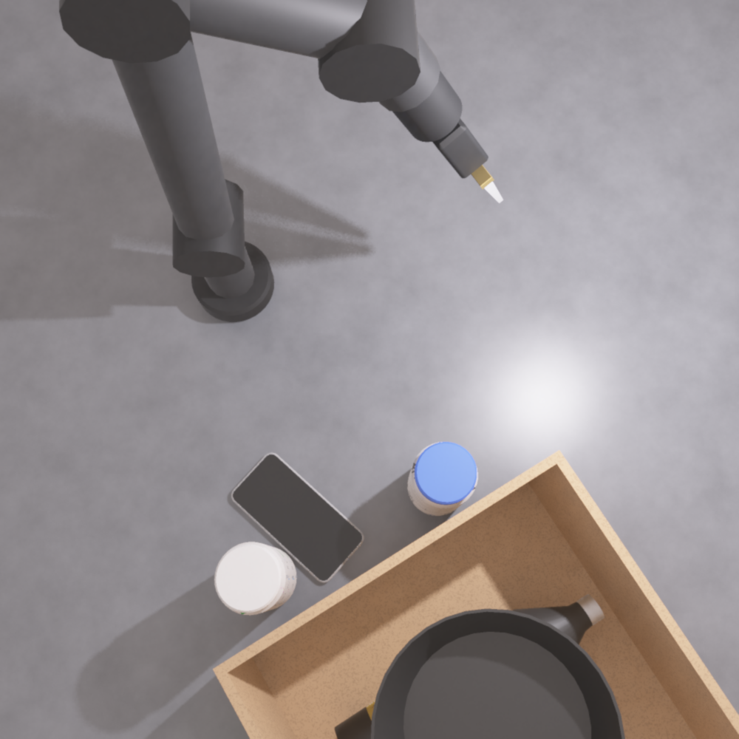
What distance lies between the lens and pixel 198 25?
0.54 meters

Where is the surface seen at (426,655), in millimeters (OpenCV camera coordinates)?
(58, 291, 854)

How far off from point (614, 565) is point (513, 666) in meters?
0.14

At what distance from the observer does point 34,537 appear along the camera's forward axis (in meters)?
1.00

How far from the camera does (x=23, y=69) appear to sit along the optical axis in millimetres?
1148

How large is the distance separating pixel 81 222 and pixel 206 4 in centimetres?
62.9

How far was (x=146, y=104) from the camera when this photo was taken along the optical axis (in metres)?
0.61

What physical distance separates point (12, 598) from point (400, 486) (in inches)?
18.61

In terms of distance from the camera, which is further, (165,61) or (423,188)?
(423,188)

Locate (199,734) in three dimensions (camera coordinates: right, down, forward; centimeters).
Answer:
(-19.1, 41.0, 94.3)

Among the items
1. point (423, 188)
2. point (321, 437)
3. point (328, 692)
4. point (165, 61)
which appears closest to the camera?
point (165, 61)

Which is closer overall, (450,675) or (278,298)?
(450,675)

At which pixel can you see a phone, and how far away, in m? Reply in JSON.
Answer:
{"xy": [298, 517], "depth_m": 0.992}

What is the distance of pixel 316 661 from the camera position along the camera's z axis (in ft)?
3.14

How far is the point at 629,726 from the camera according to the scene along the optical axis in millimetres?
939

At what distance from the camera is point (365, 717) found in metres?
0.88

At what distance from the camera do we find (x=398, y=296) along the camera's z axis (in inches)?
41.96

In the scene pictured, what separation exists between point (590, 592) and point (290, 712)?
0.37 m
